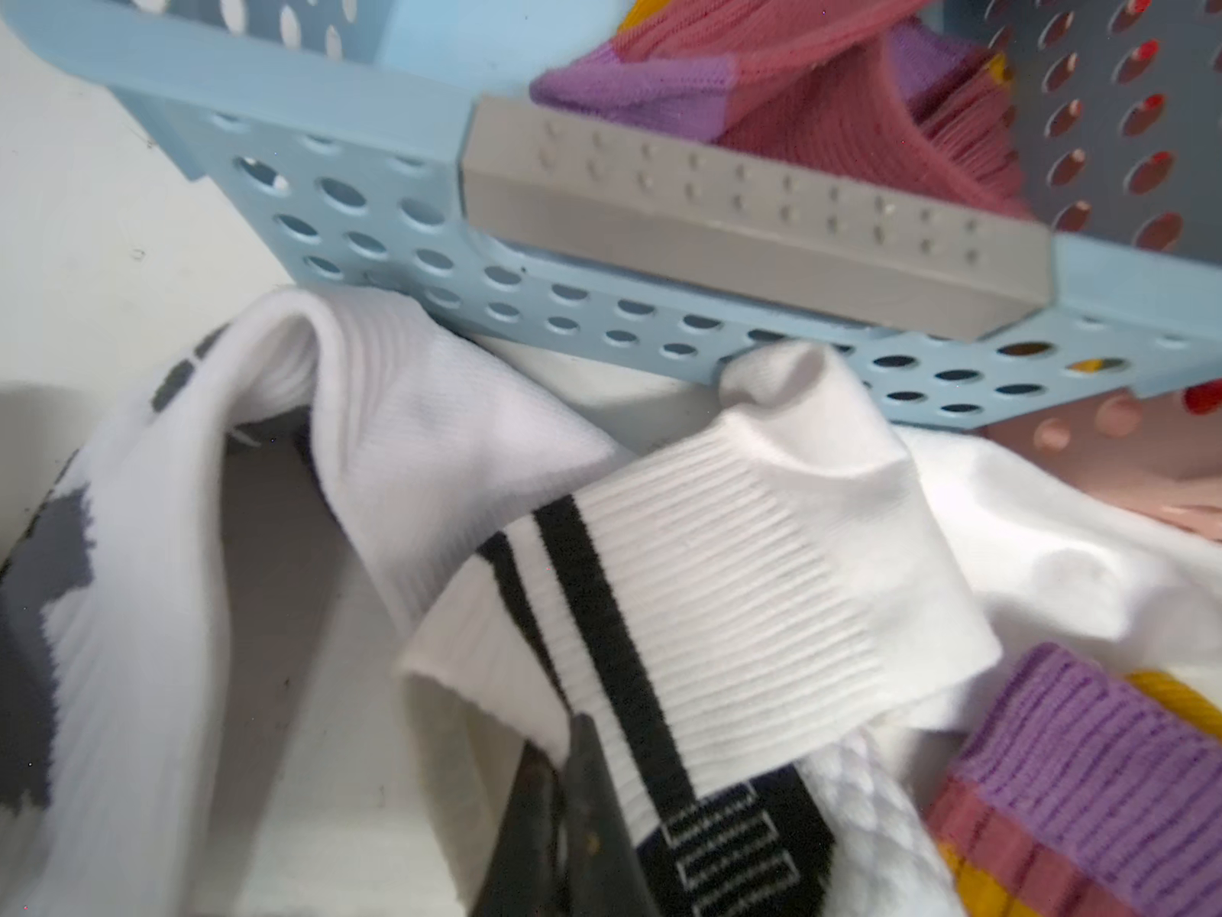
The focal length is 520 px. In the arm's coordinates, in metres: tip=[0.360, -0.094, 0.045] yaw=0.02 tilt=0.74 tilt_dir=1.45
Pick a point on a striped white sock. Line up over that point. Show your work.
Striped white sock: pixel (735, 571)
Spot straight below the gripper: (535, 703)
Offset right in the picture ≈ 0.043 m
Offset up in the picture ≈ 0.028 m
Picture right, in the arm's axes = (cos(yaw), sin(yaw)) = (cos(0.02), sin(0.02)) = (1.000, 0.020)
Picture up, in the arm's axes = (-sin(yaw), cos(yaw)) = (-0.020, 1.000)
Move = offset right × picture right + offset up × picture up = 0.043 × (1.000, 0.020) + 0.028 × (-0.020, 1.000) = (0.042, 0.029) m
Target = tip + move = (0.360, -0.094) + (0.042, 0.029) = (0.402, -0.065) m
Distance to move = √(0.042² + 0.029²) = 0.051 m
Already lined up (within 0.02 m)? 0.051 ≥ 0.02, so no
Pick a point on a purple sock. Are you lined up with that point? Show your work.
Purple sock: pixel (1107, 779)
Spot straight below the gripper: (535, 703)
Offset right in the picture ≈ 0.131 m
Offset up in the picture ≈ -0.016 m
Picture right, in the arm's axes = (cos(yaw), sin(yaw)) = (cos(0.02), sin(0.02)) = (1.000, 0.020)
Picture up, in the arm's axes = (-sin(yaw), cos(yaw)) = (-0.020, 1.000)
Move = offset right × picture right + offset up × picture up = 0.131 × (1.000, 0.020) + (-0.016) × (-0.020, 1.000) = (0.131, -0.013) m
Target = tip + move = (0.360, -0.094) + (0.131, -0.013) = (0.491, -0.107) m
Distance to move = √(0.131² + (-0.013)²) = 0.132 m
Lined up (within 0.02 m)? 0.132 ≥ 0.02, so no
